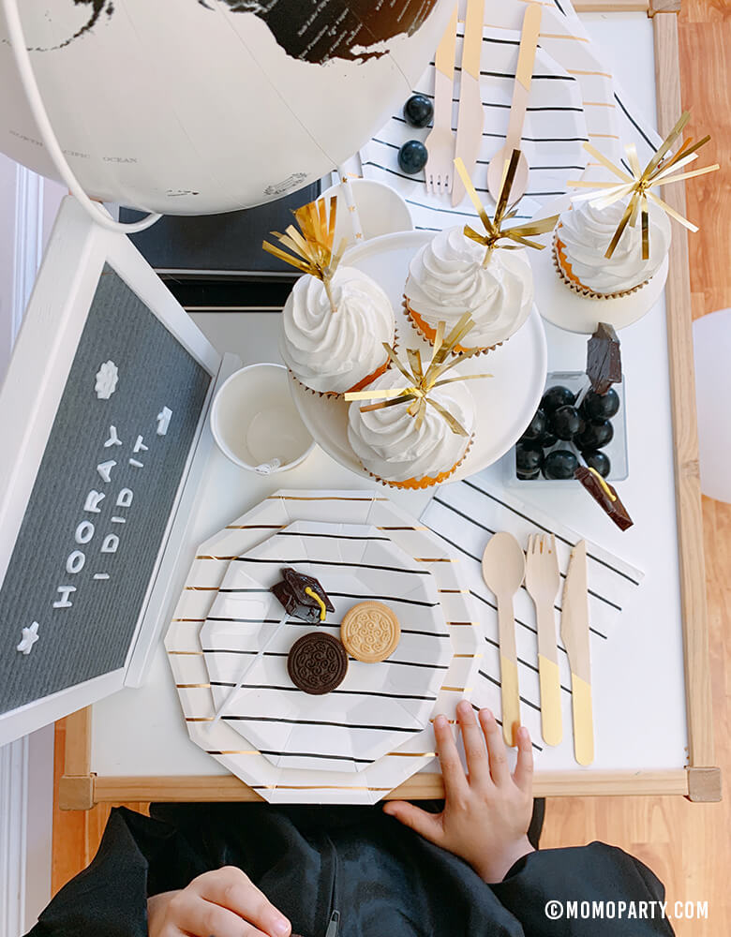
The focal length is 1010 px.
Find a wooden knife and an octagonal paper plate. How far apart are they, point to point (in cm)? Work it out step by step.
Wooden knife: pixel (578, 650), depth ≈ 73.6 cm
Octagonal paper plate: pixel (201, 684), depth ≈ 73.2 cm
Difference across the image ≈ 27.4 cm
Depth difference = 73.6 - 73.2 = 0.4 cm
Total distance = sqrt(difference across the image^2 + depth difference^2) = sqrt(27.4^2 + 0.4^2) = 27.4 cm
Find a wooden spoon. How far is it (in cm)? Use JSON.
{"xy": [503, 588], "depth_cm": 74.1}
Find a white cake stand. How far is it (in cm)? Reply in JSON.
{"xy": [488, 394], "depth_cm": 68.4}
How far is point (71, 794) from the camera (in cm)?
72.5
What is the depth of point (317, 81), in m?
0.446
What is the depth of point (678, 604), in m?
0.750
